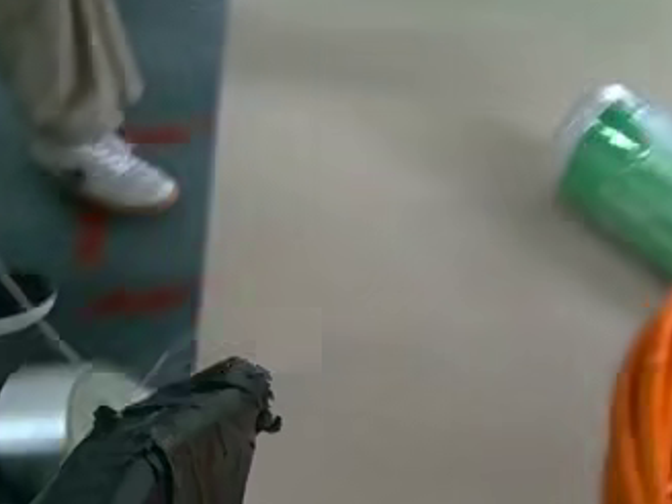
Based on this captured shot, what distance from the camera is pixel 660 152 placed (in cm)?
32.1

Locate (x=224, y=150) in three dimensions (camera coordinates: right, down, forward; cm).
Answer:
(-4.7, -4.2, 36.0)

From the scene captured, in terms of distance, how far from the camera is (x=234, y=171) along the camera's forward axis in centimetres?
35.2

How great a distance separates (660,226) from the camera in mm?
318

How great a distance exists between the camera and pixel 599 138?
33.2cm

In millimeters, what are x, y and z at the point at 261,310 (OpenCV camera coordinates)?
(-27, 22, 300)

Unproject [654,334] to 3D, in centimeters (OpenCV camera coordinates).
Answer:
(7.1, 1.8, 17.1)

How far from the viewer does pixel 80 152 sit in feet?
3.746

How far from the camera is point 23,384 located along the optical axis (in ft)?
1.388

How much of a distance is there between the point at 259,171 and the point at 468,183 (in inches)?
3.53

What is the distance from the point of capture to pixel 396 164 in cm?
36.1

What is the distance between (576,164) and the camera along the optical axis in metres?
0.338

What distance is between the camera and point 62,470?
0.072 metres
